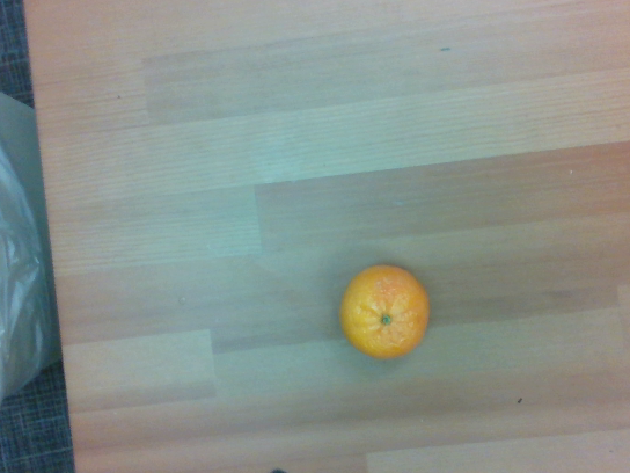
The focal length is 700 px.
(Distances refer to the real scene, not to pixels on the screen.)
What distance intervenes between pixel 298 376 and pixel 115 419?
11.1cm

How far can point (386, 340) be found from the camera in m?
0.378

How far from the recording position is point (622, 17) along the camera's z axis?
16.37 inches

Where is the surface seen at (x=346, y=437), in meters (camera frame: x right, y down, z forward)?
(0.019, 0.119, 0.417)

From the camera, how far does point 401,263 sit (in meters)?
0.417

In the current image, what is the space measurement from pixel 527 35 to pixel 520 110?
0.045m

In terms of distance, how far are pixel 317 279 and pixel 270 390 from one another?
7.1cm

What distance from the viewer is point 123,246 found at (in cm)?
42.1

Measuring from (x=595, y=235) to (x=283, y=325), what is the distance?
0.192 meters

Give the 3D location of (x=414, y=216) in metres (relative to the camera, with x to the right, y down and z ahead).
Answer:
(0.059, -0.012, 0.417)

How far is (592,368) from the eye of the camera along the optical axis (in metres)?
0.414

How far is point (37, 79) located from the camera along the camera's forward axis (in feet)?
1.395

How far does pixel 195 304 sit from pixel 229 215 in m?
0.057

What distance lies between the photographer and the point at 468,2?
41.8 centimetres

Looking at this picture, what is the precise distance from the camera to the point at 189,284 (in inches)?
16.52

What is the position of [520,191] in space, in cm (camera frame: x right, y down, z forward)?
(12.2, -2.6, 41.5)

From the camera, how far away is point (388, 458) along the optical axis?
416 mm

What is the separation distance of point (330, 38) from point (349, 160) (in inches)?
2.89
